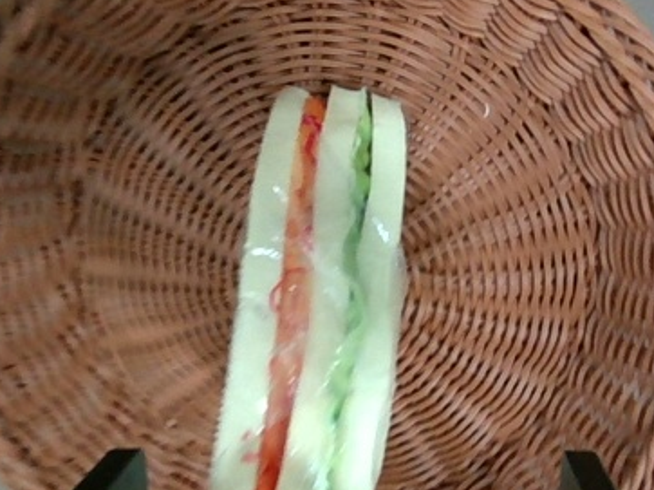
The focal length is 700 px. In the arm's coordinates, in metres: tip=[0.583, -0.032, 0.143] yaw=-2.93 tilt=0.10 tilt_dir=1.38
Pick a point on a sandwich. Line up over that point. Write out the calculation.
Sandwich: at (313, 335)
Going straight down, the gripper lands at: (384, 323)
Gap right in the picture ≈ -0.024 m
Gap up in the picture ≈ -0.001 m
Picture right, in the arm's axes = (cos(yaw), sin(yaw)) = (cos(-2.93), sin(-2.93)) = (-0.978, -0.210)
Picture up, in the arm's axes = (-sin(yaw), cos(yaw)) = (0.210, -0.978)
Move = gap right × picture right + gap up × picture up = -0.024 × (-0.978, -0.210) + (-0.001) × (0.210, -0.978) = (0.023, 0.006) m
New position = tip + move = (0.583, -0.032) + (0.023, 0.006) = (0.606, -0.026) m
Length of the move = √(0.023² + 0.006²) = 0.024 m
Lined up to begin with (within 0.02 m)? 0.024 ≥ 0.02, so no
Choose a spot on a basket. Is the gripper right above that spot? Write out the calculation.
Basket: at (588, 118)
Going straight down, the gripper lands at: (384, 323)
Gap right in the picture ≈ 0.074 m
Gap up in the picture ≈ 0.068 m
Picture right, in the arm's axes = (cos(yaw), sin(yaw)) = (cos(-2.93), sin(-2.93)) = (-0.978, -0.210)
Picture up, in the arm's axes = (-sin(yaw), cos(yaw)) = (0.210, -0.978)
Move = gap right × picture right + gap up × picture up = 0.074 × (-0.978, -0.210) + 0.068 × (0.210, -0.978) = (-0.058, -0.082) m
New position = tip + move = (0.583, -0.032) + (-0.058, -0.082) = (0.525, -0.114) m
Length of the move = √((-0.058)² + (-0.082)²) = 0.100 m
Lined up (within 0.02 m)? 0.100 ≥ 0.02, so no
